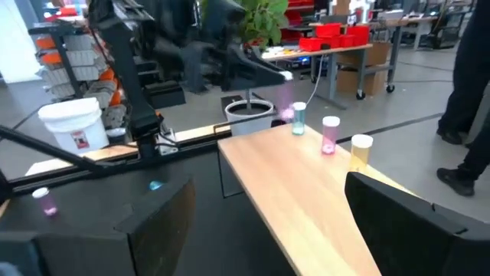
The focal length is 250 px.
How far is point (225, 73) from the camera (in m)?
0.31
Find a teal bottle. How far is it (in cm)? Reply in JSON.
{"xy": [298, 119], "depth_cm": 49.6}
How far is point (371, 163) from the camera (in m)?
2.11
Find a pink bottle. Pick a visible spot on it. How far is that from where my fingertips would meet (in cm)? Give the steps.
Where the fingertips would meet: pixel (270, 181), depth ≈ 10.9 cm
Pink bottle: pixel (330, 134), depth ≈ 41.5 cm
Forward = object depth - fingertip depth = 41.5 - 10.9 = 30.6 cm
Right of the fingertips ≈ 13.1 cm
Down from the fingertips ≈ -2.7 cm
Distance = sqrt(forward^2 + right^2 + down^2) = sqrt(30.6^2 + 13.1^2 + (-2.7)^2) = 33.4 cm
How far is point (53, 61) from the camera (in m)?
2.23
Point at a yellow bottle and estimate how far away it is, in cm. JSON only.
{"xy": [360, 150], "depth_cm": 34.3}
